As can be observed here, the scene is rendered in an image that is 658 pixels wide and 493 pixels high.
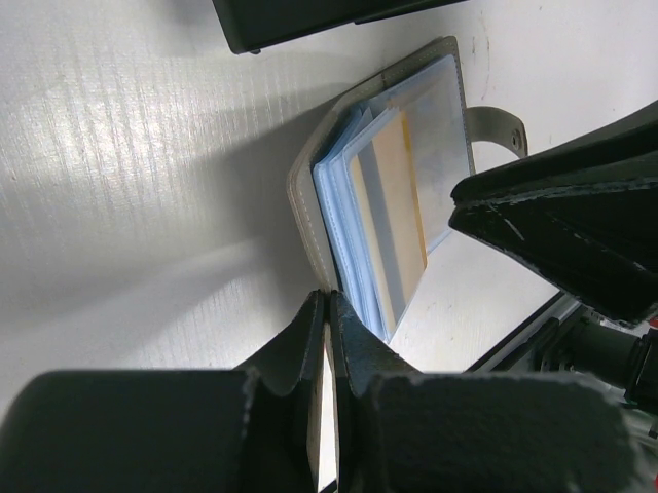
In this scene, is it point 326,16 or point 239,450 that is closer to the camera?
point 239,450

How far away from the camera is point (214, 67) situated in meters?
0.133

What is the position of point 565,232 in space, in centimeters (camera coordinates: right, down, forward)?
(9.0, -0.8, 14.5)

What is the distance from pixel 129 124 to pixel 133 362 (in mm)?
81

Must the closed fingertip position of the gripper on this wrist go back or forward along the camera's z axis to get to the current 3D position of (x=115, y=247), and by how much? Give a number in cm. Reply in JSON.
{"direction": "back", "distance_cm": 2.2}

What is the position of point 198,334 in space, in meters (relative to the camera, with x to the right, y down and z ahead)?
(-0.049, 0.032, 0.155)

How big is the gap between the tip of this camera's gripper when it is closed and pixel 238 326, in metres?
0.040

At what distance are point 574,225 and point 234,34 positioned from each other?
0.427ft

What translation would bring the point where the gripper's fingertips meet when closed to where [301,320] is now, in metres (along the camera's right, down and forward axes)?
(-0.004, 0.001, -0.040)

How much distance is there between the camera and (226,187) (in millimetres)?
147

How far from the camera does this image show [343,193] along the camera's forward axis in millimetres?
140

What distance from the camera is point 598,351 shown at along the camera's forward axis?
1.409 feet

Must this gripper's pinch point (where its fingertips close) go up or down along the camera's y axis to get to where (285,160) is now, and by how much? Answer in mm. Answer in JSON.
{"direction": "up", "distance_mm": 55}

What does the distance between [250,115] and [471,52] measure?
0.143 m

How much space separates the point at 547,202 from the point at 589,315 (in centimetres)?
40.7

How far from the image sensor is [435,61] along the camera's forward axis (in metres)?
0.198

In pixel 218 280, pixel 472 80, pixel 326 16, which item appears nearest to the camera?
pixel 326 16

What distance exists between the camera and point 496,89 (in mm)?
243

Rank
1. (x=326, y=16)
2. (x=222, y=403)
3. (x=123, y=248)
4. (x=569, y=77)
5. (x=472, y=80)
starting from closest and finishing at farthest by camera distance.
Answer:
(x=222, y=403) → (x=326, y=16) → (x=123, y=248) → (x=472, y=80) → (x=569, y=77)

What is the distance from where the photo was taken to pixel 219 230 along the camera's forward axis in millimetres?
149

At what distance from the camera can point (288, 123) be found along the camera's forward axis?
0.514 ft

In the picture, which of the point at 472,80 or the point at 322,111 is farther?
the point at 472,80

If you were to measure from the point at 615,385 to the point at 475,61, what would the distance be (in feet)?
1.288

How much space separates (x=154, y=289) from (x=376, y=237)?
0.086 meters

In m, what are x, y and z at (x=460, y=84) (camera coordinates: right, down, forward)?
(0.075, -0.092, 0.215)

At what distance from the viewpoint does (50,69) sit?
10.6 centimetres

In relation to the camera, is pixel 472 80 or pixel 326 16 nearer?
pixel 326 16
